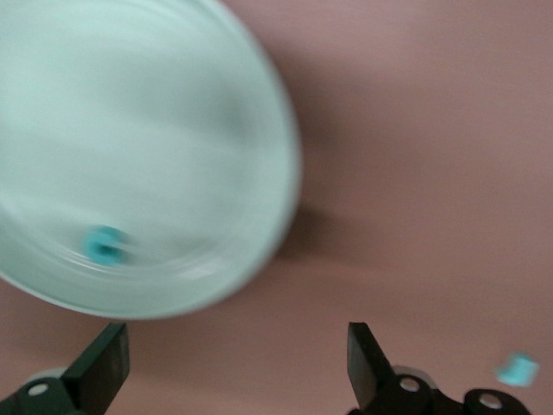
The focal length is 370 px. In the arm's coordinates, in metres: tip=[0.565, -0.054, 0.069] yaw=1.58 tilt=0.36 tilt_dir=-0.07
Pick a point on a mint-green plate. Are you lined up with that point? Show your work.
Mint-green plate: pixel (120, 104)
Where the gripper would land: (247, 254)
Offset right in the picture ≈ -0.065 m
Offset up in the picture ≈ 0.085 m
Picture right, in the arm's axes = (cos(yaw), sin(yaw)) = (cos(1.58), sin(1.58)) = (-0.009, 1.000)
Picture up, in the arm's axes = (-sin(yaw), cos(yaw)) = (-1.000, -0.009)
Move = offset right · picture right + offset up · picture up = -0.065 · (-0.009, 1.000) + 0.085 · (-1.000, -0.009) = (-0.084, -0.066) m
New position = tip + move = (0.565, -0.054) + (-0.084, -0.066) = (0.481, -0.120) m
Distance to move = √((-0.084)² + (-0.066)²) = 0.107 m
Lined up (within 0.02 m)? 0.107 ≥ 0.02, so no
